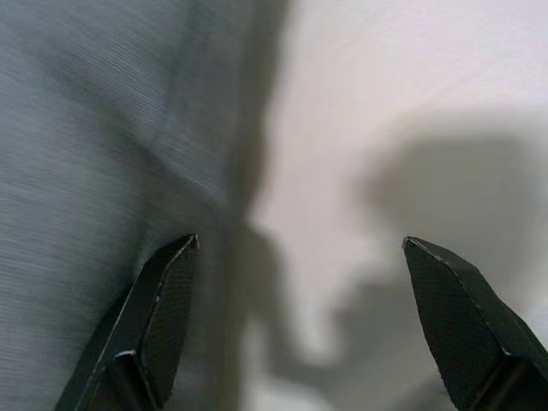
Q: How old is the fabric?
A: Can't tell from the photo.
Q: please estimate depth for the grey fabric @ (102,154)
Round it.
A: about 9 cm
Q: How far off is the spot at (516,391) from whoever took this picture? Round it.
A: about 7 cm
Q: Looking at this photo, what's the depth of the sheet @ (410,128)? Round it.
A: about 14 cm
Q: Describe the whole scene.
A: Two black gripper fingers reach in from the bottom of the view, spread apart. On the left is a grey, wrinkled fabric, and on the right is a pale, slightly pinkish surface with soft shadows across it. The picture is rather blurry.
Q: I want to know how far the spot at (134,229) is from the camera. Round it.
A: about 9 cm
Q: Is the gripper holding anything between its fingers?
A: No, nothing is between them.
